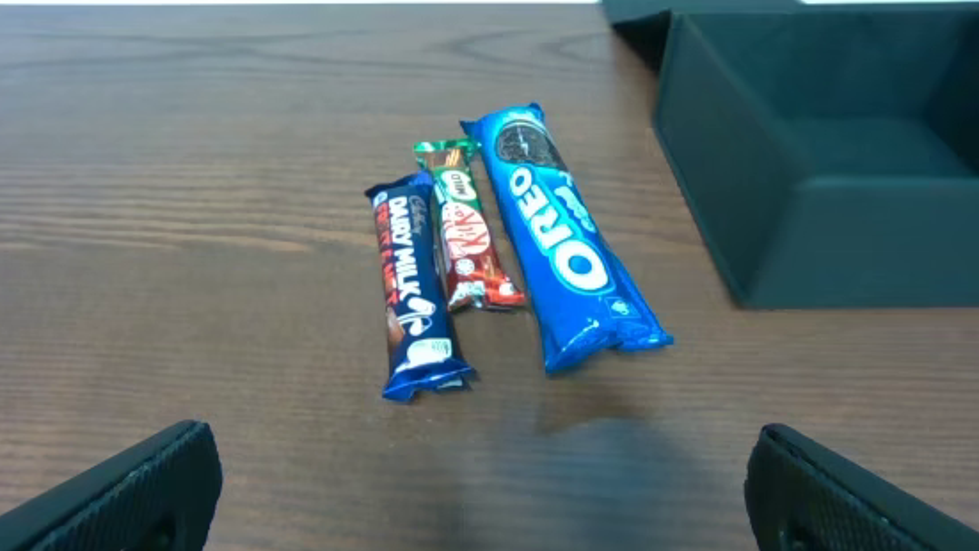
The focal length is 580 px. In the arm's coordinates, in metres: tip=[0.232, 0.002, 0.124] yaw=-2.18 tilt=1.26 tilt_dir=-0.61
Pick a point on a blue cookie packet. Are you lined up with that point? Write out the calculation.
Blue cookie packet: at (590, 308)
Going straight down, the gripper lands: below the picture
Offset right in the picture ≈ 0.050 m
Offset up in the picture ≈ 0.120 m
Picture right, in the arm's axes = (cos(yaw), sin(yaw)) = (cos(-2.18), sin(-2.18)) = (-0.572, -0.820)
Picture up, in the arm's axes = (-sin(yaw), cos(yaw)) = (0.820, -0.572)
Move = offset right × picture right + offset up × picture up = 0.050 × (-0.572, -0.820) + 0.120 × (0.820, -0.572) = (0.070, -0.110) m
Target = tip + move = (0.232, 0.002) + (0.070, -0.110) = (0.302, -0.108) m
Distance to move = √(0.070² + (-0.110)²) = 0.130 m
Lined up (within 0.02 m)? 0.130 ≥ 0.02, so no
